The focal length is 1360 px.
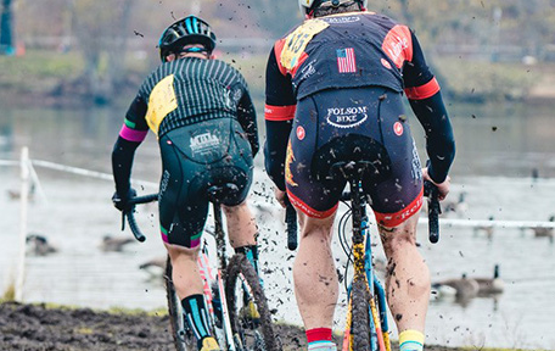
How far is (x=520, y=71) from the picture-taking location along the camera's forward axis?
72892 millimetres

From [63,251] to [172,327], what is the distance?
13937 millimetres

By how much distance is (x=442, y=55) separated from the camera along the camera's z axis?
7086cm

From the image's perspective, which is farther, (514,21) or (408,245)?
(514,21)

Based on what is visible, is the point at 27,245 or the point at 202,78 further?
the point at 27,245

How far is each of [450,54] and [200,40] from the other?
208ft

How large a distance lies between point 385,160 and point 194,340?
90.3 inches

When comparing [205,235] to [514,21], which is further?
[514,21]

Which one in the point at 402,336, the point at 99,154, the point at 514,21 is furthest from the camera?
the point at 514,21

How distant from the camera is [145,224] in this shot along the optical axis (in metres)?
25.6

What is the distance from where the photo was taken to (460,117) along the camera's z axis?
210 feet

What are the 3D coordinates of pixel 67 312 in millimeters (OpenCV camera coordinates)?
(-1872, 1222, 12030)

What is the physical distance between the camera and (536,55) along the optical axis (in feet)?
264

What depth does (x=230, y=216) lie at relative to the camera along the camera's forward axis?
303 inches

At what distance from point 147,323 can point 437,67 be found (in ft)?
204

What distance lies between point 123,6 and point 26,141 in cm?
2536

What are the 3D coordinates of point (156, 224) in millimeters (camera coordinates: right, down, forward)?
(-2264, 921, 25415)

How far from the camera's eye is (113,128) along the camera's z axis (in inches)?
2156

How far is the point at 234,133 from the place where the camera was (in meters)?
7.57

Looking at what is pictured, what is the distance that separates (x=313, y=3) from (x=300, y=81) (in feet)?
1.61

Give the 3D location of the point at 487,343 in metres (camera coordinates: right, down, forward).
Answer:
(2.09, 1.67, 13.74)

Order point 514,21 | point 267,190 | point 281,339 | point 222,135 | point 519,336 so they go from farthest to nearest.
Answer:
1. point 514,21
2. point 267,190
3. point 519,336
4. point 281,339
5. point 222,135

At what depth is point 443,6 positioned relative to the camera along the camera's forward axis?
214ft
